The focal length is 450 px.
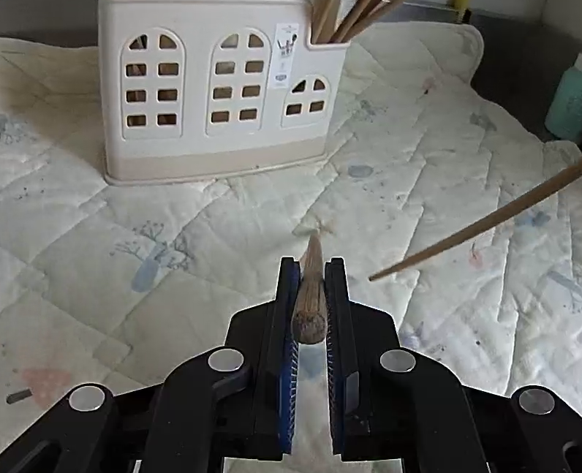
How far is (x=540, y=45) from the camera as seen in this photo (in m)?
0.60

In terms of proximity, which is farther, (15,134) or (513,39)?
(513,39)

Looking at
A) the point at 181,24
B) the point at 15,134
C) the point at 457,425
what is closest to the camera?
the point at 457,425

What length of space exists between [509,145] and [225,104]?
0.34 m

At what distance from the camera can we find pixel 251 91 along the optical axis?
1.038 ft

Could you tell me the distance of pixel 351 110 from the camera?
0.48m

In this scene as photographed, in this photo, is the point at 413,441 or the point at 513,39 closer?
the point at 413,441

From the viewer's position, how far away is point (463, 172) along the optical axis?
41.1 centimetres

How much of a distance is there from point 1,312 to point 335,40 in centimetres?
30.8

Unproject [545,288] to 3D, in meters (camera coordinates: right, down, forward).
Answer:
(0.188, 0.046, 0.298)

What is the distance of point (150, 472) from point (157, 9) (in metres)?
0.27

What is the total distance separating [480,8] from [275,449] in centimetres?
65.4

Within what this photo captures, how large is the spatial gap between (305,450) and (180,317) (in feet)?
0.33

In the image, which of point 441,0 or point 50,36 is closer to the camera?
point 50,36

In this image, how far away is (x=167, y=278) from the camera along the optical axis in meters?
0.27

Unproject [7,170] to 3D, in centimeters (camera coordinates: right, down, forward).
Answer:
(-23.0, -4.3, 31.0)

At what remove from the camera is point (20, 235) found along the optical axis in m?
0.27

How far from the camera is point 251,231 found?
311mm

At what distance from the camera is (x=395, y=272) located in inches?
11.65

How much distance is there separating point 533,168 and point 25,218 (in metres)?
0.47

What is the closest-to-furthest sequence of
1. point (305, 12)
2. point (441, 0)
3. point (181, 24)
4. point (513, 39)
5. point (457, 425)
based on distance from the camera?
point (457, 425) < point (181, 24) < point (305, 12) < point (441, 0) < point (513, 39)

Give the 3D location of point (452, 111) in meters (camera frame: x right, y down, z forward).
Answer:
(0.203, -0.152, 0.521)

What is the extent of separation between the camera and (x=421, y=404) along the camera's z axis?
0.231ft
